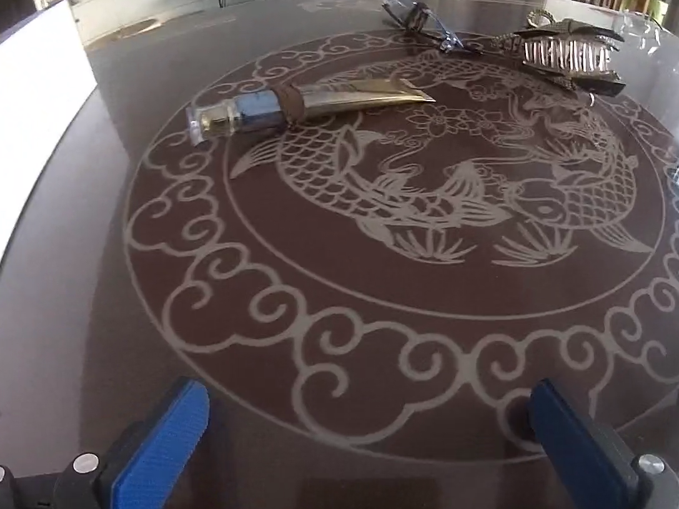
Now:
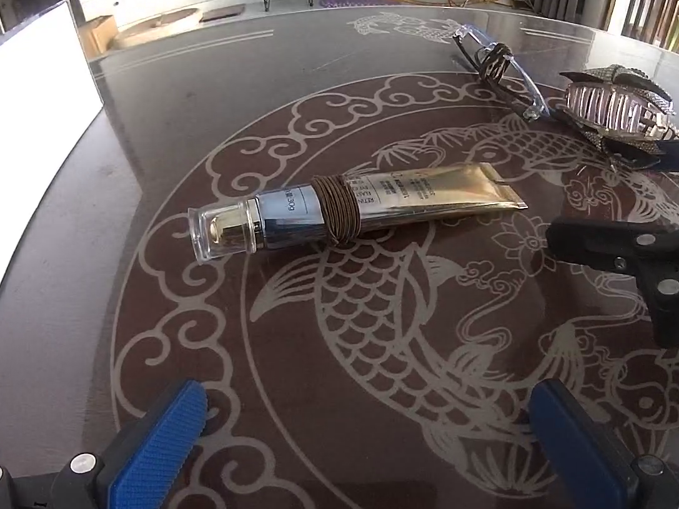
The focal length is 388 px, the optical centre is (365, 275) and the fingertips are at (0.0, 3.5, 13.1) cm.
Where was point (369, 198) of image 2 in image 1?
[312, 96]
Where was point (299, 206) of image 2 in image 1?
[263, 101]
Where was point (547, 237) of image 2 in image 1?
[450, 116]
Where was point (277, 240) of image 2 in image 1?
[249, 124]
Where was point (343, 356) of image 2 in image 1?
[298, 187]
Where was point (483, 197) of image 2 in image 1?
[398, 94]
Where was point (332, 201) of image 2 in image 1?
[286, 96]
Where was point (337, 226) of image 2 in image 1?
[289, 111]
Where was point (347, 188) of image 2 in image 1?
[296, 89]
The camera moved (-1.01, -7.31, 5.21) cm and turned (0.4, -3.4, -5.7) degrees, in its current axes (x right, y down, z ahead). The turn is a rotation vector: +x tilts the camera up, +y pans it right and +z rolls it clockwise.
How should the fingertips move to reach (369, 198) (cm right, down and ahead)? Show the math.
Match in image 1: (312, 96)
Lens distortion: too large to triangulate
Estimated depth ≈ 15.2 cm
Right of the camera = (x - centre x) * depth / focal length = (369 - 365) * 15.2 / 388 = 0.2 cm
Down from the camera = (y - centre y) * depth / focal length = (198 - 275) * 15.2 / 388 = -3.0 cm
From the fingertips = (right, down, depth) - fingertips = (0.2, -3.0, 15.2) - (0.0, 3.5, 13.1) = (0.2, -6.5, 2.1) cm
Would the fingertips close on that exact spot? no
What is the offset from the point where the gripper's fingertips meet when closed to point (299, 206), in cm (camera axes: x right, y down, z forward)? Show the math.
Match in image 1: (263, 101)
Lens distortion: too large to triangulate
Estimated depth ≈ 14.2 cm
Right of the camera = (x - centre x) * depth / focal length = (299 - 365) * 14.2 / 388 = -2.4 cm
Down from the camera = (y - centre y) * depth / focal length = (206 - 275) * 14.2 / 388 = -2.5 cm
From the fingertips = (right, down, depth) - fingertips = (-2.4, -2.5, 14.2) - (0.0, 3.5, 13.1) = (-2.4, -6.0, 1.1) cm
Would the fingertips close on that exact spot? no
